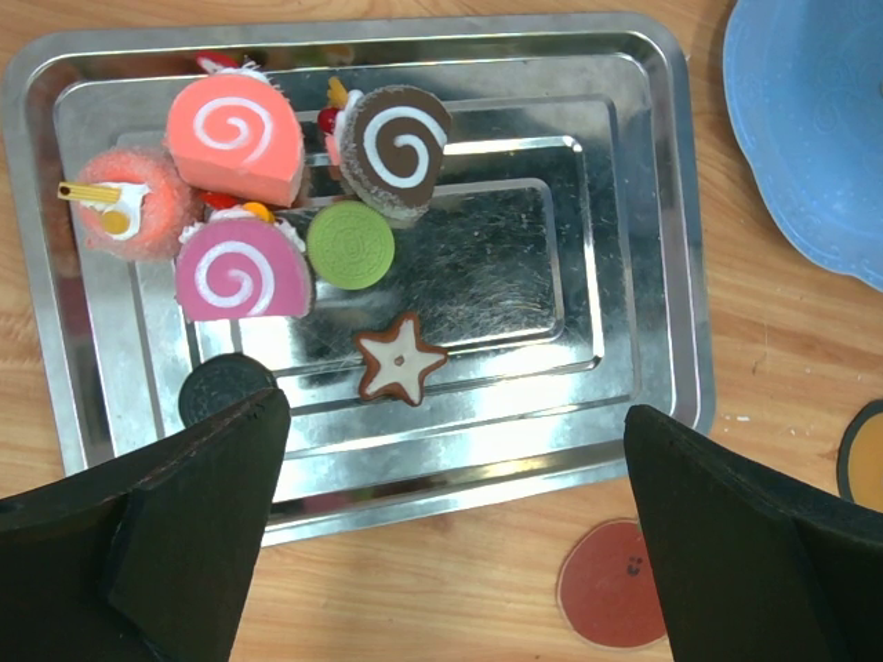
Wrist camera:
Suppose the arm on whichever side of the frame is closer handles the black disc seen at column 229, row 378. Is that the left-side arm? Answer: yes
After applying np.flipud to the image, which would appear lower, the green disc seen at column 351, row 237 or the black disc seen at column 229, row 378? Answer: the green disc
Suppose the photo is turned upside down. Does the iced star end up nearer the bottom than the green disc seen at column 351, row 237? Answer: no
